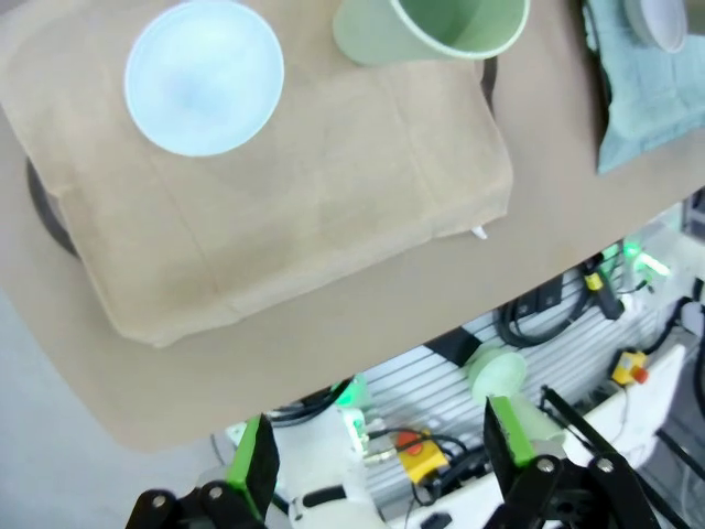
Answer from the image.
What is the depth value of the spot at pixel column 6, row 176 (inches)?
approximately 9.6 in
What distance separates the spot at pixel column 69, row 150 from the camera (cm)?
approximately 26.0 cm
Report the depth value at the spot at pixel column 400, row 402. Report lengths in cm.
approximately 72.0 cm
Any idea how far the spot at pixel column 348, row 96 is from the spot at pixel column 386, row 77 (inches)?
approximately 1.6 in
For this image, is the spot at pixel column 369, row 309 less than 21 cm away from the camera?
no
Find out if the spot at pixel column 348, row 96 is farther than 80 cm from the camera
no
